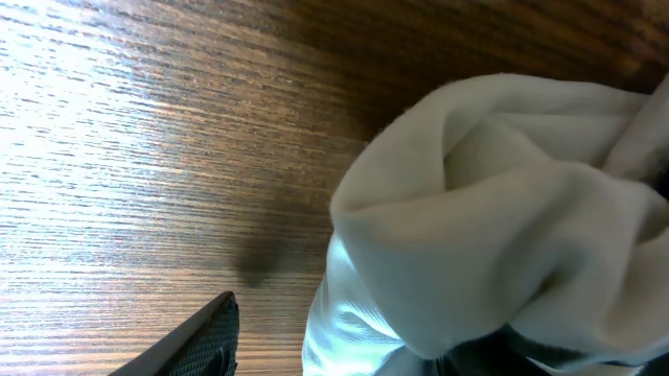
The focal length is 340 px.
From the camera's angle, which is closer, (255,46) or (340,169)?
(255,46)

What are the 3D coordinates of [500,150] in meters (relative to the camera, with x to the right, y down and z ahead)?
(0.030, -0.007, 0.061)

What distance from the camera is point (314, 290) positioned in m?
0.110

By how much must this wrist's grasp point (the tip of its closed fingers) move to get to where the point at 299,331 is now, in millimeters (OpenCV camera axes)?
(-13, 20, 32)

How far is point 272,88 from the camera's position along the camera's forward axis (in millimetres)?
63

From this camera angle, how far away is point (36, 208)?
7.0 centimetres

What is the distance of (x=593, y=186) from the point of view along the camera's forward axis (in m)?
0.053

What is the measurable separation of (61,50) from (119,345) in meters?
0.099

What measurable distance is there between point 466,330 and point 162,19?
69 millimetres

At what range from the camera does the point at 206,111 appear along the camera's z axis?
63 mm

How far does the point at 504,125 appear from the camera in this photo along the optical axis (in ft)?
0.206

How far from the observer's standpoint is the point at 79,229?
0.076 metres

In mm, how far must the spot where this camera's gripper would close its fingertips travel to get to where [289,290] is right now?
19

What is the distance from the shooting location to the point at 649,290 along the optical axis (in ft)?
0.184

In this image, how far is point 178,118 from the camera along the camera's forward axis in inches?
2.47

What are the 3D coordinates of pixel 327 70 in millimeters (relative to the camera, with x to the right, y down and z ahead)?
(-1, -22, 62)

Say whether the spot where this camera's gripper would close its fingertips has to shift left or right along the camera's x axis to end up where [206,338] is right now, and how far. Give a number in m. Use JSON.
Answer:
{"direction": "left", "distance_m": 0.027}

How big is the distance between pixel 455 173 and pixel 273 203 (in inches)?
1.65

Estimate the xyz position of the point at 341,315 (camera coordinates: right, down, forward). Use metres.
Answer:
(0.001, 0.027, 0.072)

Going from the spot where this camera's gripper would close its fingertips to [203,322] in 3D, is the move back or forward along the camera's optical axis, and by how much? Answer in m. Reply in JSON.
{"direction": "back", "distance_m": 0.021}

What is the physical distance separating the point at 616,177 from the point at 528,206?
3.4 cm

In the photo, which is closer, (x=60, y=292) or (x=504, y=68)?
(x=504, y=68)

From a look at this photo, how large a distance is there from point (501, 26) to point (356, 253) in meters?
0.050
